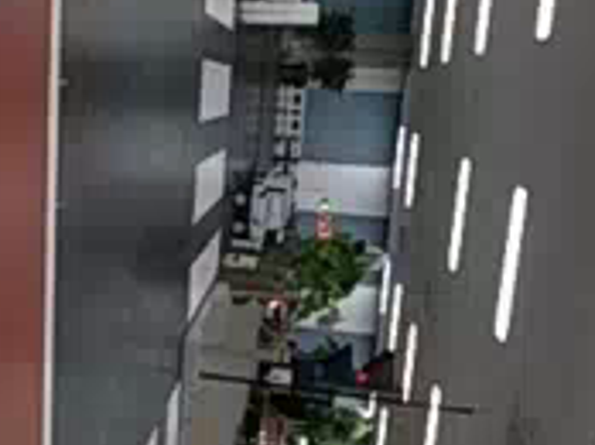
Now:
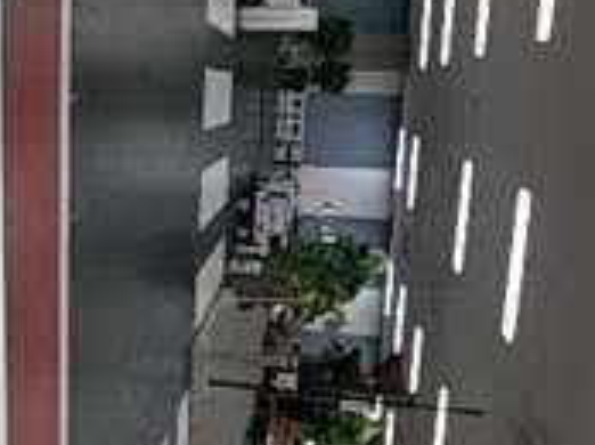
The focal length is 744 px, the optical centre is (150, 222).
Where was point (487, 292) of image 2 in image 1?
[481, 291]
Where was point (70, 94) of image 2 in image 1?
[59, 80]
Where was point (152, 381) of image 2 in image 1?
[141, 373]
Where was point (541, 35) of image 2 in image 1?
[541, 34]
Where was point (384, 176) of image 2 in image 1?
[383, 173]
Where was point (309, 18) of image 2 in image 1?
[310, 13]
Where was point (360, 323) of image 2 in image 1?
[355, 320]
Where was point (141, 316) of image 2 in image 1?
[131, 307]
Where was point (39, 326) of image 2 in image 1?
[23, 314]
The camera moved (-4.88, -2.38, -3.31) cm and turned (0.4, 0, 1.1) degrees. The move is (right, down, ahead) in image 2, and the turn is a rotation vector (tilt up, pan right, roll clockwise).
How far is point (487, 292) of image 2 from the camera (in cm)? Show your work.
Same point in image 1: (481, 291)
Lens distortion: small
Corrected for the turn = (481, 291) rotated by (-0.4, 0, -1.1) degrees = (483, 290)
Shift in x = 483 − 487 = -4 px, too small to triangulate
Depth by eye ≈ 712.5 cm
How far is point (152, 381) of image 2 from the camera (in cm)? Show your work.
Same point in image 1: (141, 373)
Lens distortion: small
Corrected for the turn = (141, 373) rotated by (-0.4, 0, -1.1) degrees = (144, 379)
Shift in x = 144 − 152 = -8 px, too small to triangulate
Depth by eye ≈ 518.5 cm
